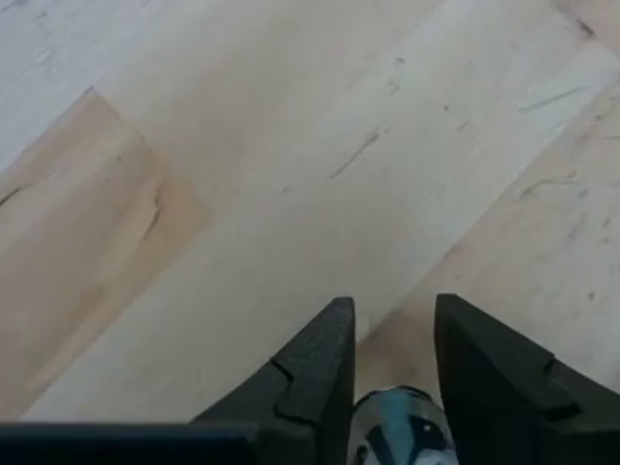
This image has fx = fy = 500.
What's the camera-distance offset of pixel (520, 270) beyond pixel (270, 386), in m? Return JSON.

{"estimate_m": 0.041}

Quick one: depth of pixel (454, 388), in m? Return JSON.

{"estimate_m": 0.088}

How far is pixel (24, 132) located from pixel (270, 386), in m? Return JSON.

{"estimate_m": 0.089}

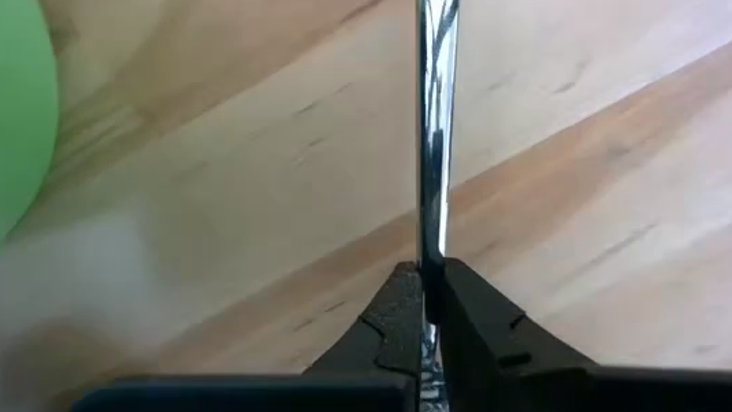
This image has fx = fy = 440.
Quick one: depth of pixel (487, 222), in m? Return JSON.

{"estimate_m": 0.106}

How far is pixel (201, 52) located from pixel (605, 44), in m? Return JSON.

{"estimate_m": 0.087}

